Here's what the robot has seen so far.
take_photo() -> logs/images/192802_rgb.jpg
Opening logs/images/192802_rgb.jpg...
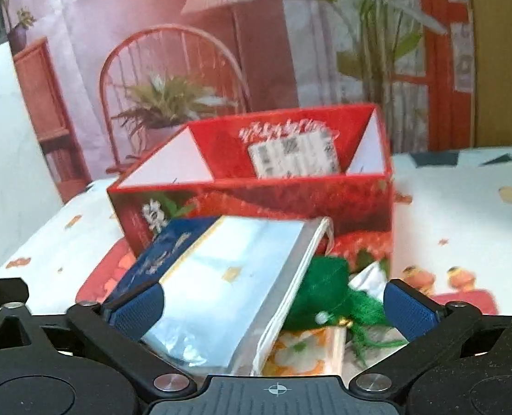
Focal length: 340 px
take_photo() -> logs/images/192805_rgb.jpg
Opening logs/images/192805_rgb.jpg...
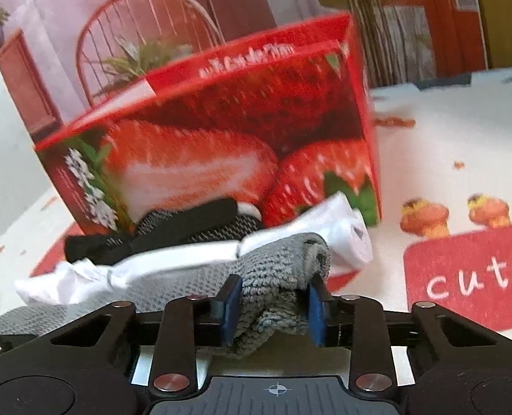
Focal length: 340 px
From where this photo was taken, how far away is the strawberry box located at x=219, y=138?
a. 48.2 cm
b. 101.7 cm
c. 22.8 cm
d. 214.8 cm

c

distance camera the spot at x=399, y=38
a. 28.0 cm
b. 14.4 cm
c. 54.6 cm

c

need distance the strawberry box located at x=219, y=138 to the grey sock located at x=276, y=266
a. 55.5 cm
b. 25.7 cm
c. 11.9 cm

c

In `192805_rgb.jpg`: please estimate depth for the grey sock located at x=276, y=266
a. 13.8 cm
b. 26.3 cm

a

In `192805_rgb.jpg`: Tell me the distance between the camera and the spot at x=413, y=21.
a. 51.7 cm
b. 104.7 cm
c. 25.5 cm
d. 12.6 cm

a

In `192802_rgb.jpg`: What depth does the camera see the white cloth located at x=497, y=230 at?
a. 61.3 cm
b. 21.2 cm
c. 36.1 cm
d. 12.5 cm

c

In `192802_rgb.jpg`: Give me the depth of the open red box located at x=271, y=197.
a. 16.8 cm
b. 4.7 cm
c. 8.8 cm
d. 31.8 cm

d

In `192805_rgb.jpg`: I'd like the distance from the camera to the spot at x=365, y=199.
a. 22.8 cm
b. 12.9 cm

a

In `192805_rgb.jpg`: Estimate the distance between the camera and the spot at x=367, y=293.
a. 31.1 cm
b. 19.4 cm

b

